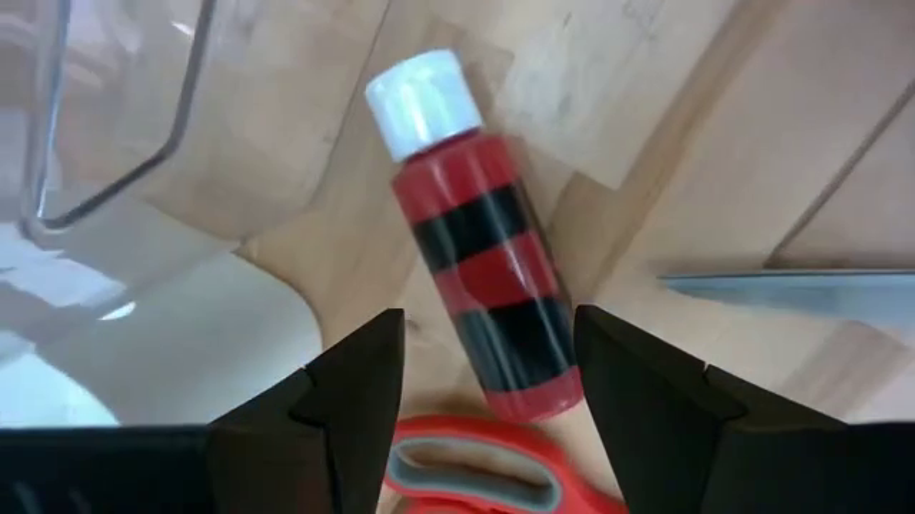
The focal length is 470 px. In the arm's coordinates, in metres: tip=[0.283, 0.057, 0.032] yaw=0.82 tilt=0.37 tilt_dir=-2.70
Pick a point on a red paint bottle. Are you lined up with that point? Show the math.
Red paint bottle: at (479, 257)
Spot straight below the gripper: (513, 315)
Error right in the picture ≈ -0.009 m
Error up in the picture ≈ 0.014 m
Picture right, in the arm's axes = (cos(yaw), sin(yaw)) = (cos(0.82), sin(0.82)) = (0.682, 0.731)
Picture up, in the arm's axes = (-sin(yaw), cos(yaw)) = (-0.731, 0.682)
Move = error right × picture right + error up × picture up = -0.009 × (0.682, 0.731) + 0.014 × (-0.731, 0.682) = (-0.016, 0.003) m
Target = tip + move = (0.283, 0.057) + (-0.016, 0.003) = (0.267, 0.060) m
Length of the move = √((-0.016)² + 0.003²) = 0.016 m
Lined up (within 0.02 m)? 0.016 < 0.02, so yes
